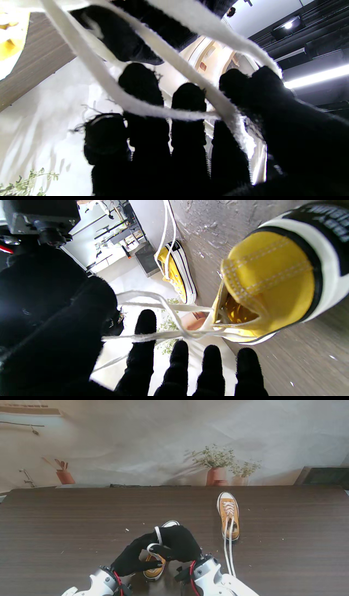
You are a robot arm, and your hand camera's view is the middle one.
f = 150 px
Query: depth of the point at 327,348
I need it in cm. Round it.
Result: 12 centimetres
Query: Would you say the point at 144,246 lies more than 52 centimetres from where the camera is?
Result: Yes
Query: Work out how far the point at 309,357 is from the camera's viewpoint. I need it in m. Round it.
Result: 0.14 metres
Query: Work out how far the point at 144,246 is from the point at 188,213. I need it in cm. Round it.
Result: 75 centimetres
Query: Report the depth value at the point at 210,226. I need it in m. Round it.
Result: 0.20 metres
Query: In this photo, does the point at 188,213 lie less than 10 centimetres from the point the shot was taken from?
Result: No
